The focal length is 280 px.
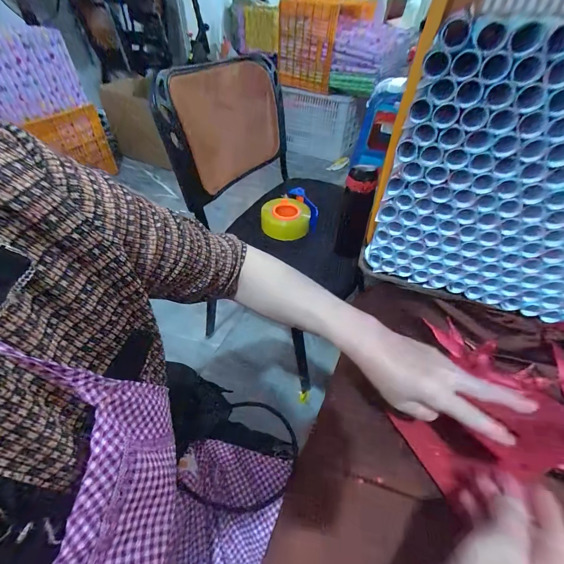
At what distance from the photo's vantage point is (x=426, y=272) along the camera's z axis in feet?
1.638

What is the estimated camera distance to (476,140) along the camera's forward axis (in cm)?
35.6

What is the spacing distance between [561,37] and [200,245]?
411 mm

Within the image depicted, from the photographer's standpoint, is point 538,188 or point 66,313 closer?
point 66,313

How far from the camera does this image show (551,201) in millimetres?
369

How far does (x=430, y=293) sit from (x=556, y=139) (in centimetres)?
27.1

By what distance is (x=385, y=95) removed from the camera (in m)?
1.344

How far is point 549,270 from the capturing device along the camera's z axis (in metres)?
0.421

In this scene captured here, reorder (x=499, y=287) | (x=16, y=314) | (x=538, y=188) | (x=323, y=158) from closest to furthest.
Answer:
(x=16, y=314) → (x=538, y=188) → (x=499, y=287) → (x=323, y=158)

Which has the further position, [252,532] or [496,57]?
[252,532]

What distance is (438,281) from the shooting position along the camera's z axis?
0.500 m

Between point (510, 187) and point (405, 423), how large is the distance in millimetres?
338

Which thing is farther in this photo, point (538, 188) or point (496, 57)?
point (538, 188)

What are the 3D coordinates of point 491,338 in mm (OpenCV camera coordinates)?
(335, 90, 454)

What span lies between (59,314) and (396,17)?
2.716m

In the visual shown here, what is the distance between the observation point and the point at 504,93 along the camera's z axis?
0.318 metres

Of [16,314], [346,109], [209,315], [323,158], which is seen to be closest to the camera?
[16,314]

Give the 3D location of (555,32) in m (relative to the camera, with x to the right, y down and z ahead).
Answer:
(0.264, -0.241, 0.274)

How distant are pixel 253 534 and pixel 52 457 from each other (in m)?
0.268

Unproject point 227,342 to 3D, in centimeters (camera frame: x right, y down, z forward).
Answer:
(-19.7, 21.8, 102.7)

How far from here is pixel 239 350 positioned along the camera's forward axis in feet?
3.293

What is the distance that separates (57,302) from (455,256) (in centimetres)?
51.4

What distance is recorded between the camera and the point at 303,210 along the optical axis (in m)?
0.758
